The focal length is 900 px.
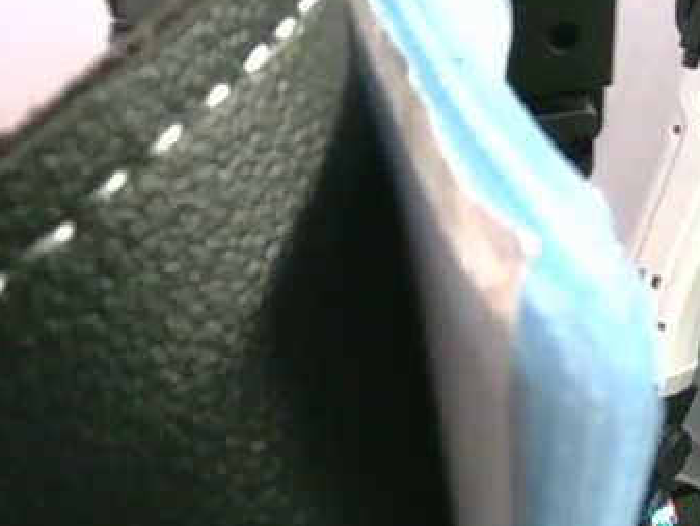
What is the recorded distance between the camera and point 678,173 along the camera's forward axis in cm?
49.6

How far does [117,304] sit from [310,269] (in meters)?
0.01

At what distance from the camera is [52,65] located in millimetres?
789

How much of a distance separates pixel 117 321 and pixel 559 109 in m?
0.16

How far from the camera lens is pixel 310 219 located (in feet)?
0.19

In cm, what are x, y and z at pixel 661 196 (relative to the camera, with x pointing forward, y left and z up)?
(50.6, -17.8, 3.8)

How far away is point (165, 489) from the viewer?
0.05 meters

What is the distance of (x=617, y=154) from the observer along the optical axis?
0.83 metres

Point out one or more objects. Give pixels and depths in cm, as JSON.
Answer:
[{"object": "card holder", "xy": [46, 452], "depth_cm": 4.6}]

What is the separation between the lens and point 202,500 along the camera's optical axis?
0.05m

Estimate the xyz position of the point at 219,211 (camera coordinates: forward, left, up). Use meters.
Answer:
(0.052, 0.007, 0.003)

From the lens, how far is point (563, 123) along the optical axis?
0.628 ft

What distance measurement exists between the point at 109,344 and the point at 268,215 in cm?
1.3

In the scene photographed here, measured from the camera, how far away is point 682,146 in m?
0.49
